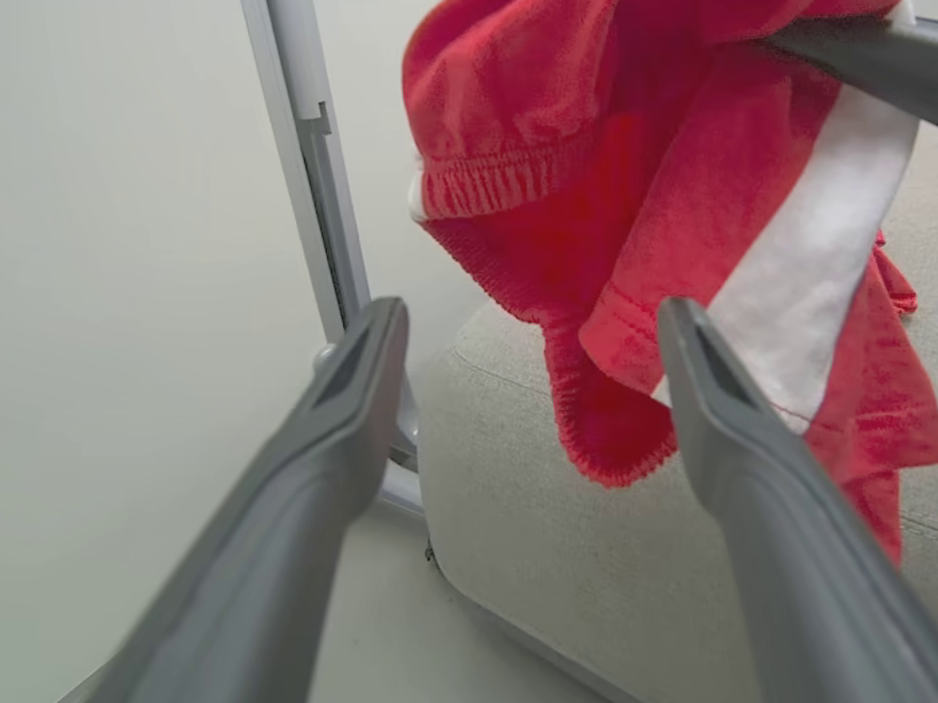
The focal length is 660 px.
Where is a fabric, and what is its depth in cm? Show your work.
Position in the image: (657, 165)
Edge pixels: (431, 232), (888, 201)
Span in pixels = √((888 - 431)² + (232 - 201)²) = 458 px
Actual span ≈ 11.5 cm
Distance = focal length × actual span / span in pixels = 660 × 11.5 / 458 = 16.6 cm
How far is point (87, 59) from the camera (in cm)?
49.2
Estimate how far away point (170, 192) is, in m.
0.56
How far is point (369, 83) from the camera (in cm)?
72.2
